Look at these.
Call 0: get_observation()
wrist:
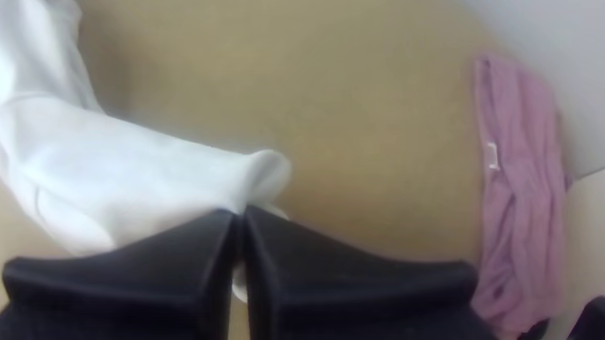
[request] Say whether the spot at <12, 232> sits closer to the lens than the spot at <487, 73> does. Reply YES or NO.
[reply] YES
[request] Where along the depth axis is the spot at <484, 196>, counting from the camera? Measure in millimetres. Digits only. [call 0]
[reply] 297
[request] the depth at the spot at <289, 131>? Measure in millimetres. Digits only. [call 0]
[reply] 256
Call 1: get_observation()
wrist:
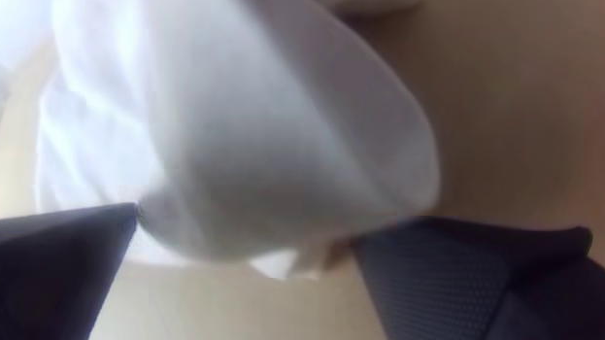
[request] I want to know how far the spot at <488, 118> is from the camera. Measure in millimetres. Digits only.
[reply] 113
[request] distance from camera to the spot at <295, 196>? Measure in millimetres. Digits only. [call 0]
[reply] 246
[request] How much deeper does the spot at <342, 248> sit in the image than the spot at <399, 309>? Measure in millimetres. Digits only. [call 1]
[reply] 42
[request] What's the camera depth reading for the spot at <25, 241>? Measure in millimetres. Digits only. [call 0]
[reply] 176
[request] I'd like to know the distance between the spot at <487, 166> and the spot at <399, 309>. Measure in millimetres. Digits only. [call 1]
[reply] 62
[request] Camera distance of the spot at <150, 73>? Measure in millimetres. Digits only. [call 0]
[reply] 232
